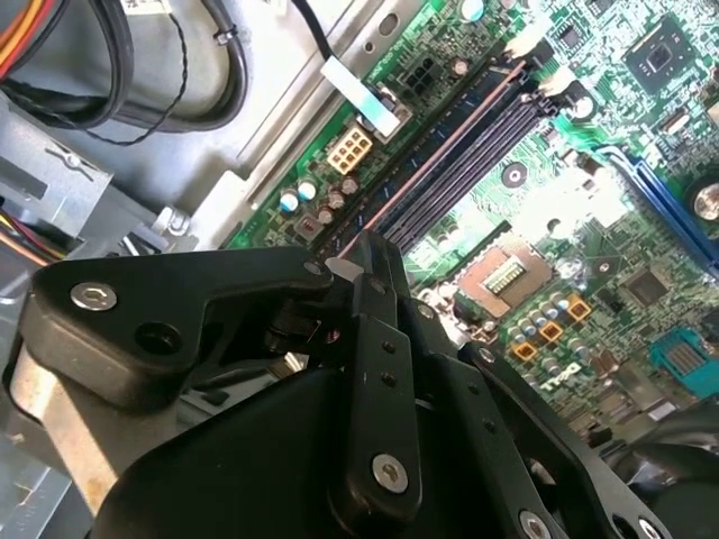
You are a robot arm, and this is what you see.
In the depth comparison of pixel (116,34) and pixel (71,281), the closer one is pixel (71,281).
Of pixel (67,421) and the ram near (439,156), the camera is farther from the ram near (439,156).
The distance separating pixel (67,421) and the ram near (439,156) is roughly 142 mm.
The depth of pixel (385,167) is 196 mm.
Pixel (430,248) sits 222 mm from the camera.
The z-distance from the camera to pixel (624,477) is 221 mm.
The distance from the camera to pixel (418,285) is 232 mm.
